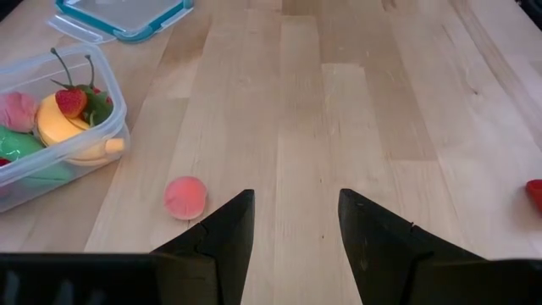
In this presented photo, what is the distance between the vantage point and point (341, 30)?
0.35m

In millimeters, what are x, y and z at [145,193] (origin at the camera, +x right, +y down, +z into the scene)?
(-106, 32, 225)

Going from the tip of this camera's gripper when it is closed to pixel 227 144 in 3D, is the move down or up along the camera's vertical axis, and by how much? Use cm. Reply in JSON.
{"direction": "up", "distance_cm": 2.9}

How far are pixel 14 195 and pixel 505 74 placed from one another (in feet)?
1.57

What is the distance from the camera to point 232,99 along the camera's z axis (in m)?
0.28

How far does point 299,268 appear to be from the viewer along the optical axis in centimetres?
19.2

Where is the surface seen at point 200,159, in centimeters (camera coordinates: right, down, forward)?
(-6.5, 0.4, 24.3)

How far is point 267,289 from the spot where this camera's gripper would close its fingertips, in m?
0.10

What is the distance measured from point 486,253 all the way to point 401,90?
0.17m

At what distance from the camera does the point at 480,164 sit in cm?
23.7

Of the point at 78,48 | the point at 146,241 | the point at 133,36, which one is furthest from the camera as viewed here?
the point at 133,36

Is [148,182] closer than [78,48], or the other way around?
[148,182]

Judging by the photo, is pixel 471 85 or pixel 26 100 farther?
pixel 471 85

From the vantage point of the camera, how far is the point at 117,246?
20.1 cm

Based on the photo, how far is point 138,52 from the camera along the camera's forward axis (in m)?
0.33

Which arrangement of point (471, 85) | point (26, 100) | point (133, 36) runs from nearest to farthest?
point (26, 100) < point (471, 85) < point (133, 36)

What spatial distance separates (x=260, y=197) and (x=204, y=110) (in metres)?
0.11

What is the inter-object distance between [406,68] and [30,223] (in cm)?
38.5

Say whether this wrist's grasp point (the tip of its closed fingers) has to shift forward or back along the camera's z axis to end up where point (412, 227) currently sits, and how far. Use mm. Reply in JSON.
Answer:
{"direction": "back", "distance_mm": 36}

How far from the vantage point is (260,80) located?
30.0 cm

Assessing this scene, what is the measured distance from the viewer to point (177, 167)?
23.9cm

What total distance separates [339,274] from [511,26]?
39.4 cm

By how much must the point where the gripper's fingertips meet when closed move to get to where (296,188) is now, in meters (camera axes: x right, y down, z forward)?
(0.009, 0.008, 0.117)

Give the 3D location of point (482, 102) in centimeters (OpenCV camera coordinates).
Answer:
(21.3, -5.4, 27.8)

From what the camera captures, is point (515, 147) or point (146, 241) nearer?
point (146, 241)

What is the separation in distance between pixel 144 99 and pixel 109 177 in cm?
9.3

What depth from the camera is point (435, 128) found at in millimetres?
260
